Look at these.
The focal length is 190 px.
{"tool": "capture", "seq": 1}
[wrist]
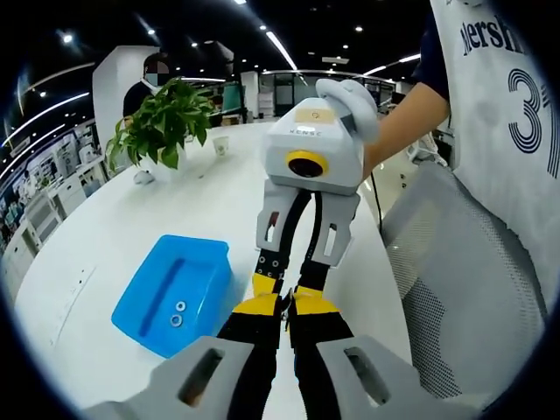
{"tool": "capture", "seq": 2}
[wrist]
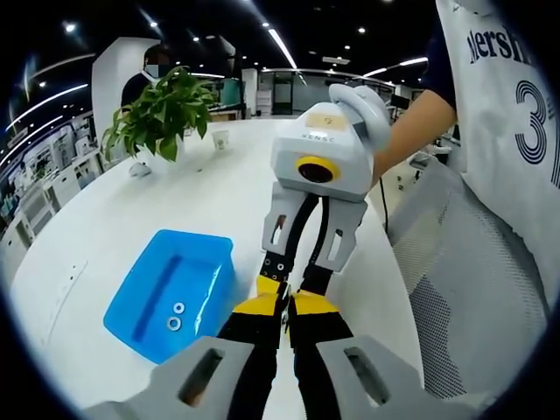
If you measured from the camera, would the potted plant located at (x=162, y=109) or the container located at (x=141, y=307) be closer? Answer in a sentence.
Weighing the potted plant located at (x=162, y=109) against the container located at (x=141, y=307) for camera distance, the nearer is the container.

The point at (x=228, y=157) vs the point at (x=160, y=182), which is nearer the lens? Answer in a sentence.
Comparing how far the point at (x=228, y=157) and the point at (x=160, y=182) are from the camera, the nearer is the point at (x=160, y=182).

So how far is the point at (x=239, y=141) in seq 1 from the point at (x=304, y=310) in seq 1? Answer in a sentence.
In the real scene, the point at (x=239, y=141) in seq 1 and the point at (x=304, y=310) in seq 1 are separated by 39.5 inches, point to point.

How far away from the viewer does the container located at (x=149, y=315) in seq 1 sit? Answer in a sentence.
Looking through the camera, the container located at (x=149, y=315) in seq 1 is about 7.0 inches away.

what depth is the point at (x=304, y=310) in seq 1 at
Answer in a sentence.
The distance from the camera to the point at (x=304, y=310) in seq 1 is 3.4 inches.

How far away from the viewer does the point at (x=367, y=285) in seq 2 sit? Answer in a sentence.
Along the camera's viewing axis, the point at (x=367, y=285) in seq 2 is 8.6 inches out.

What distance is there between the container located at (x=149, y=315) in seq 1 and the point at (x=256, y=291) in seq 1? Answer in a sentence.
The container located at (x=149, y=315) in seq 1 and the point at (x=256, y=291) in seq 1 are 7.3 inches apart.

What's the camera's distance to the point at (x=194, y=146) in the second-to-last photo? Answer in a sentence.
Relative to the camera, the point at (x=194, y=146) in the second-to-last photo sits at a depth of 37.6 inches.

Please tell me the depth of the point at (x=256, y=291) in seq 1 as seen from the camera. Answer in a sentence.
The distance from the camera to the point at (x=256, y=291) in seq 1 comes out to 5.7 inches.

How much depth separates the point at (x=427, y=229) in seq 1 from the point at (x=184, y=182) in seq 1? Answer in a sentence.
The point at (x=184, y=182) in seq 1 sits deeper in the scene than the point at (x=427, y=229) in seq 1, by 12.3 inches.

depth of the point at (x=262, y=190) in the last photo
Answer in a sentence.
The camera sees the point at (x=262, y=190) in the last photo at a depth of 16.8 inches.

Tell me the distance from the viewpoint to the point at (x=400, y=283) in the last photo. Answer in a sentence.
The distance from the camera to the point at (x=400, y=283) in the last photo is 8.4 inches.

